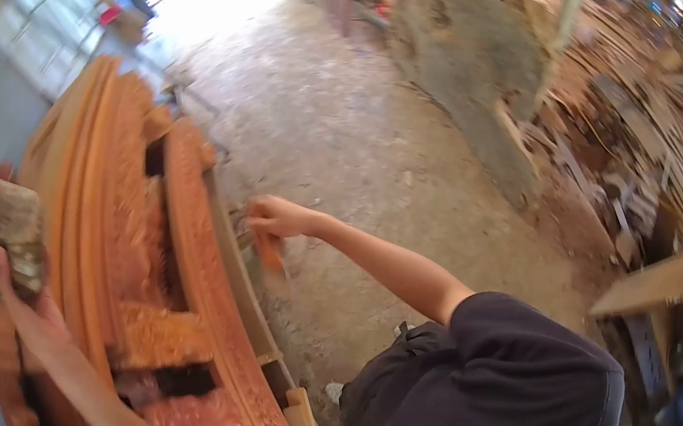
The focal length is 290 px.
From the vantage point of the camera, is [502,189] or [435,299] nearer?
[435,299]

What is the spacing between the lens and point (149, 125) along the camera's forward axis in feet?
3.073

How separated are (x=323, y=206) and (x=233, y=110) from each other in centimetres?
146.3

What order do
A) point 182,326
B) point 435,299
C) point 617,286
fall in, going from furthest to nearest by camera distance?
point 617,286 → point 182,326 → point 435,299

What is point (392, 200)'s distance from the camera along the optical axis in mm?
1862

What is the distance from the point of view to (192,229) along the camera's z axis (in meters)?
1.014

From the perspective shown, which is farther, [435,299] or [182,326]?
[182,326]

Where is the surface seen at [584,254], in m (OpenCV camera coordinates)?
(1.637, 0.300, 1.440)

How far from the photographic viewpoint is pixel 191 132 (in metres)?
1.315

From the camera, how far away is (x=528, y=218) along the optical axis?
64.92 inches

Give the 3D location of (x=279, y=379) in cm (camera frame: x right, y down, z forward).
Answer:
(-27.7, 70.3, 106.1)

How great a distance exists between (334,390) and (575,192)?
7.221 ft

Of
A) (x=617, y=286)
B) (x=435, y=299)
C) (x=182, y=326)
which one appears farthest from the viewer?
(x=617, y=286)

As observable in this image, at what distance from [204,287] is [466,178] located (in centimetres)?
170.6

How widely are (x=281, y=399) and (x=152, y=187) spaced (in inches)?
40.13

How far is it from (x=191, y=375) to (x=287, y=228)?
1199 mm

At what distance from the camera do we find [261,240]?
53.9 cm

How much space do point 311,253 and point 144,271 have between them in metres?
1.263

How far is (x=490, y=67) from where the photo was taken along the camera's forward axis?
1.253m

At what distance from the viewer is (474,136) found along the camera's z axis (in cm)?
173.1

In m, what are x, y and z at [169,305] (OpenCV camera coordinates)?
(-0.604, 0.322, 0.846)

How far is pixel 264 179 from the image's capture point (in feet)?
6.774
